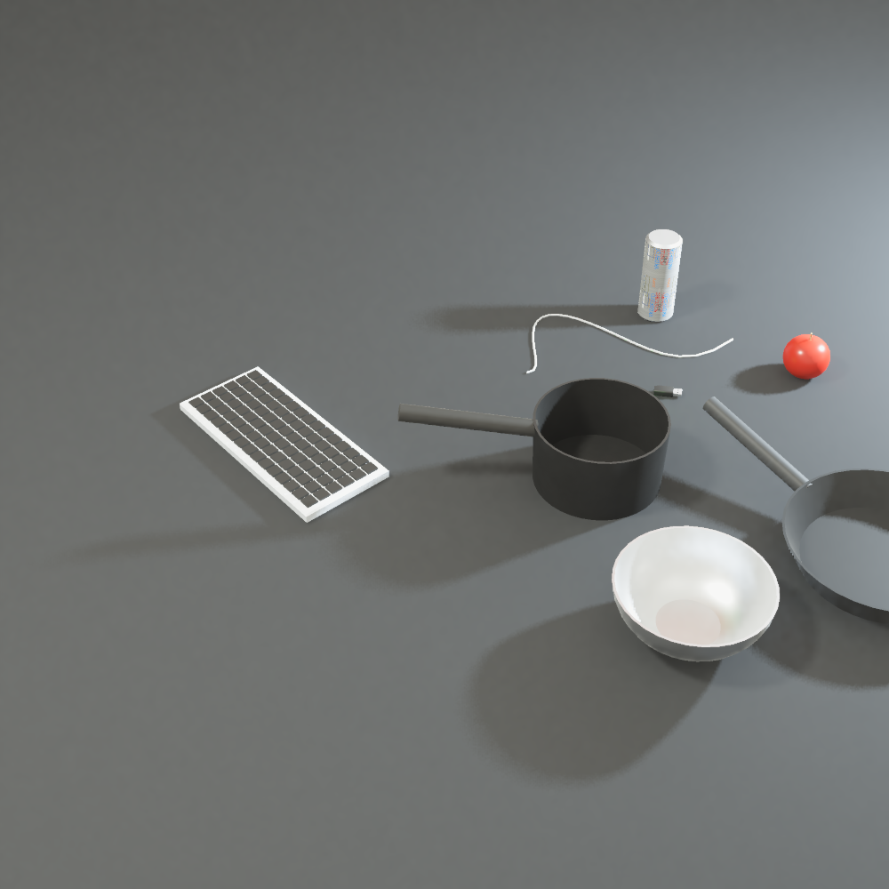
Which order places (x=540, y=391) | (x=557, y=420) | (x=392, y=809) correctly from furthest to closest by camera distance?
1. (x=540, y=391)
2. (x=557, y=420)
3. (x=392, y=809)

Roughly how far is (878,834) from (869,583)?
1.089 ft

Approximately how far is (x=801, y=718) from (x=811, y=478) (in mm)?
387

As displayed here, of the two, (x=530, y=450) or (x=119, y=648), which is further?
(x=530, y=450)

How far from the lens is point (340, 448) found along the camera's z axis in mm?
1571

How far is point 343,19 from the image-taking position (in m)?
2.777

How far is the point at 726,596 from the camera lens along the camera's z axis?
1.368 meters

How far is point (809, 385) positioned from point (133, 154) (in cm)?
132.5

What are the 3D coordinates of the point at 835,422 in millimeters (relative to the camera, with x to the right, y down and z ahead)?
(529, -29, 1625)

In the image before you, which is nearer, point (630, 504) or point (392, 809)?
point (392, 809)

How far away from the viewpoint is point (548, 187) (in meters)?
2.144

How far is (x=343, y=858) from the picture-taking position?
3.728ft

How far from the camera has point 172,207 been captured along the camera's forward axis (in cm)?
210.5

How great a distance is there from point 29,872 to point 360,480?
604 millimetres

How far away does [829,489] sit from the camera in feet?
4.856

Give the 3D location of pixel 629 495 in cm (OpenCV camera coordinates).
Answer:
(22.6, 6.2, 146.4)

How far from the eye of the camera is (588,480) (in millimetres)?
1444
